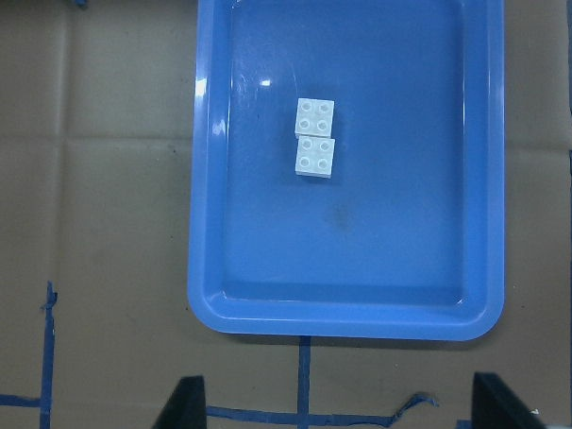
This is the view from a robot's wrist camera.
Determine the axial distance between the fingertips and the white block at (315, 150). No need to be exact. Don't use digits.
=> twenty-four centimetres
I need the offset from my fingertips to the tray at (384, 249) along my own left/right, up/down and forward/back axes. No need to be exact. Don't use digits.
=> six centimetres to the right, then one centimetre up, then twenty-four centimetres forward
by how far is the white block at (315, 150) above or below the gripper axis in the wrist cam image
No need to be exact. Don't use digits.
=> ten centimetres up
